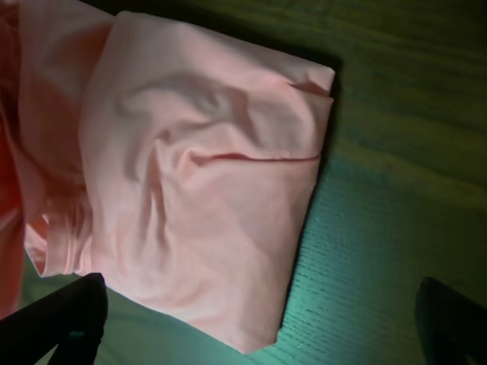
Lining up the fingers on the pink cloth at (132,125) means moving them 3 inches left and 1 inch up.
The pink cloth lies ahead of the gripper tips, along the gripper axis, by 6 inches.
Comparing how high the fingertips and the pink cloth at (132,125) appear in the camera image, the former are lower.
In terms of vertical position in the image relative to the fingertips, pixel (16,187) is further up.
